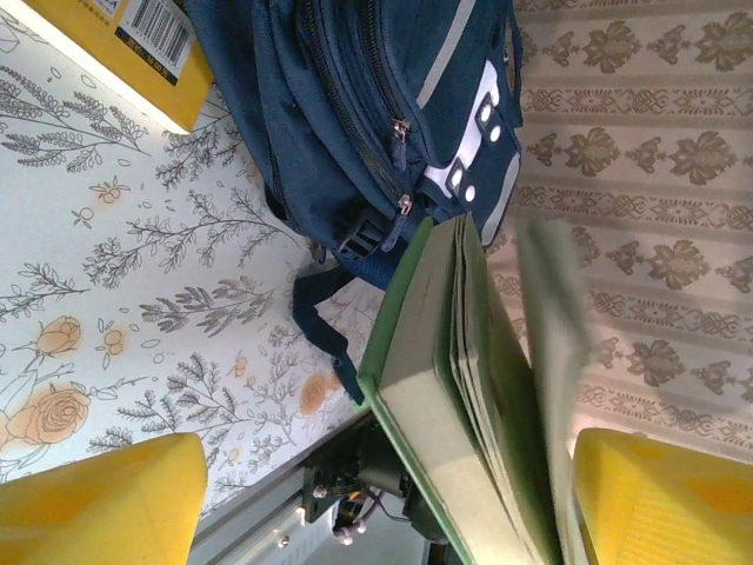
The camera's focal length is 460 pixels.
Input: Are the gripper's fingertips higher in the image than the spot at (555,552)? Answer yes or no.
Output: Yes.
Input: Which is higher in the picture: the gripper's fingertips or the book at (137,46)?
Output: The book at (137,46).
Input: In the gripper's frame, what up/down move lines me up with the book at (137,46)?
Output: Up 0.078 m.
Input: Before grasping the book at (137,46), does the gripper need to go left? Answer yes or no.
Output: Yes.
